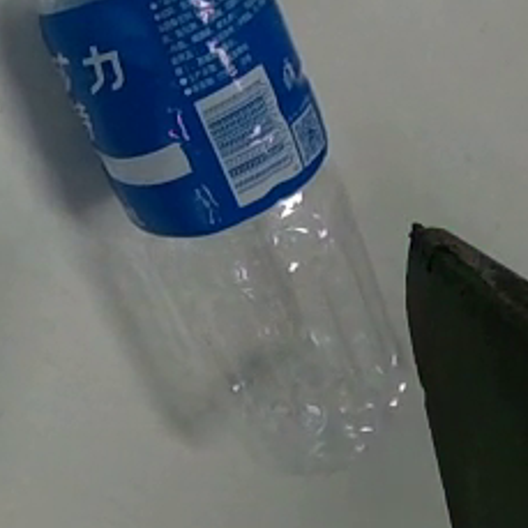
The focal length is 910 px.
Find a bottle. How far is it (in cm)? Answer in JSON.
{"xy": [167, 40], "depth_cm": 22.3}
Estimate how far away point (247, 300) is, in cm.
25.4
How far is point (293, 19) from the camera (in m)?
0.315
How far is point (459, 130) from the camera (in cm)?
37.5
